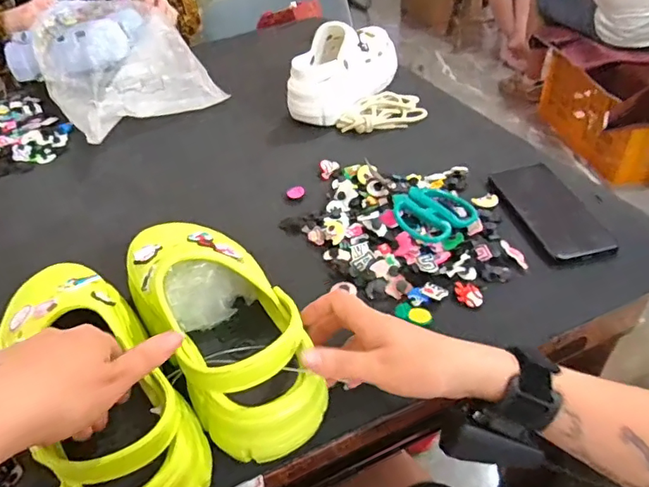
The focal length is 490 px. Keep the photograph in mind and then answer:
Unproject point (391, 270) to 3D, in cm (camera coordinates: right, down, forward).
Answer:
(7.0, 2.8, 51.2)

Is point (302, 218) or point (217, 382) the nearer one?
point (217, 382)

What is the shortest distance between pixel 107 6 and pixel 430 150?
0.68 meters

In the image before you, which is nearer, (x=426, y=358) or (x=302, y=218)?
(x=426, y=358)

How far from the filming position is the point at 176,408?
13.28 inches

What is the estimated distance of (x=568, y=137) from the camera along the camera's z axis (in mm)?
2141

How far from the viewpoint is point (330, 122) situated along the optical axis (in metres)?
0.76

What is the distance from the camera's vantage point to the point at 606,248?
1.658ft

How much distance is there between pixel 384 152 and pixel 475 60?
89.60 inches

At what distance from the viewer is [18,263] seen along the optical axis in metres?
0.62

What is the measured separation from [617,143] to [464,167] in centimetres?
148.8

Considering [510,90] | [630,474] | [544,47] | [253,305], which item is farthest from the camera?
[510,90]

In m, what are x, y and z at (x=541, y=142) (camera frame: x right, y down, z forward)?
(0.947, -0.440, 2.149)

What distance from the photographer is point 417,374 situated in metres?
0.34

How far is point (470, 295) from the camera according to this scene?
47.9cm

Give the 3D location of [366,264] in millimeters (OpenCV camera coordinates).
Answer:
(45, 22, 523)

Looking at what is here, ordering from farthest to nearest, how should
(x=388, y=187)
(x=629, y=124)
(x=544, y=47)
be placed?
(x=544, y=47) > (x=629, y=124) > (x=388, y=187)

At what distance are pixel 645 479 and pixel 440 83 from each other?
253.6cm

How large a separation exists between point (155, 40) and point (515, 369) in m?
0.86

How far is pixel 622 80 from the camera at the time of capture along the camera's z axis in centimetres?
167.5

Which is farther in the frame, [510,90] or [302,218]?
[510,90]

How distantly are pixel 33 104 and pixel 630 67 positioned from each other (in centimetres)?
173.6

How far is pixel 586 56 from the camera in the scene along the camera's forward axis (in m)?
1.88
